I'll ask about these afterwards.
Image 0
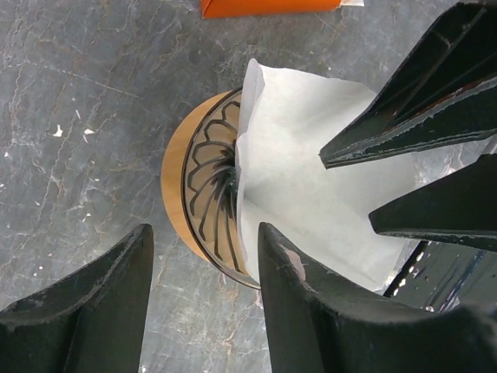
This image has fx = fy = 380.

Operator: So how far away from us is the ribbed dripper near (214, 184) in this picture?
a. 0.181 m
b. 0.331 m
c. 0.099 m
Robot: a
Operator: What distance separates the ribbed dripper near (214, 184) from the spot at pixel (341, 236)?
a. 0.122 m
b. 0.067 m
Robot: b
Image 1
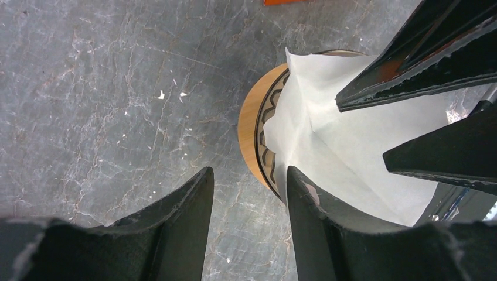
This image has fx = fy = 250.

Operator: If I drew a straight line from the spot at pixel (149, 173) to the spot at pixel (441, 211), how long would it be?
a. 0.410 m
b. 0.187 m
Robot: a
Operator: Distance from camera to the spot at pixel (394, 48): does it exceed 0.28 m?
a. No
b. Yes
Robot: a
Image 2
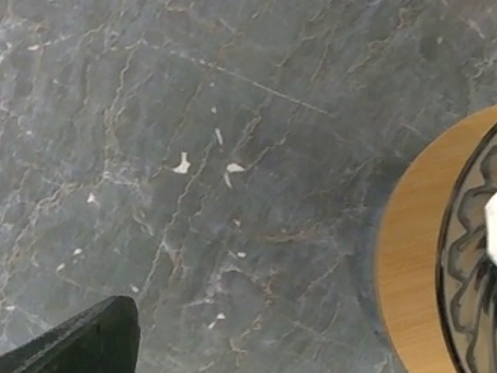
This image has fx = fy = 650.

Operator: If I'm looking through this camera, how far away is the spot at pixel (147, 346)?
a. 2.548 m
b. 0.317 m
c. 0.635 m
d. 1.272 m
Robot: b
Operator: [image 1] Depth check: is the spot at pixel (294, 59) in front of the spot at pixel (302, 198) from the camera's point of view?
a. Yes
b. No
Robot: b
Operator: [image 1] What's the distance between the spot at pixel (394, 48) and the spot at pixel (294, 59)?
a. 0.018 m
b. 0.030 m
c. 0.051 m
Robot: c
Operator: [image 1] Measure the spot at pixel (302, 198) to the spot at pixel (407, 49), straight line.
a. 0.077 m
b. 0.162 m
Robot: a
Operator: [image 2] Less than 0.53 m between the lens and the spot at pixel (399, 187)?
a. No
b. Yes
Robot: b
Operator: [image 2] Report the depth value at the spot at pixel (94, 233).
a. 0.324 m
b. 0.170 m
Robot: a
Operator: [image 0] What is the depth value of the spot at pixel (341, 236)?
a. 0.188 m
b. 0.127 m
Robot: a
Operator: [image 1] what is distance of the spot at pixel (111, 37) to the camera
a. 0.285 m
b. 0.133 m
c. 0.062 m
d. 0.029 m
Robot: a
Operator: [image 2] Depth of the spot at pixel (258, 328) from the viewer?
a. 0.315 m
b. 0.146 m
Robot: a
